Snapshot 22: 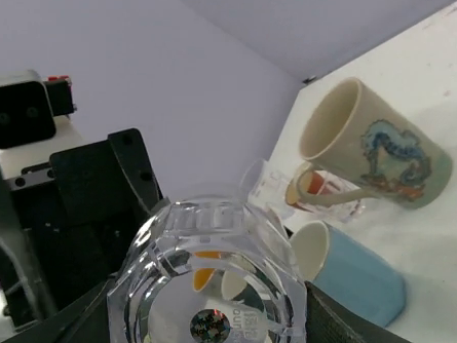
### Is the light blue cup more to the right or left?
Right

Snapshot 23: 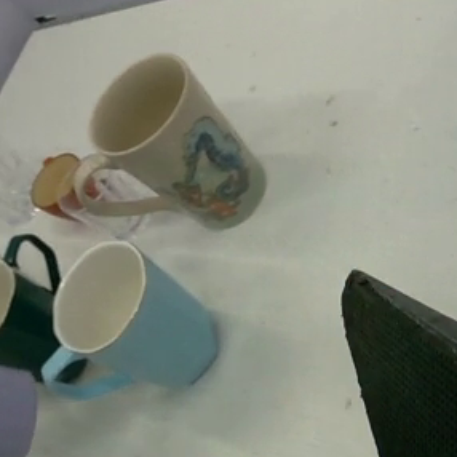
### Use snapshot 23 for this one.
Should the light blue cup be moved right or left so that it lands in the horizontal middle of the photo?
Right

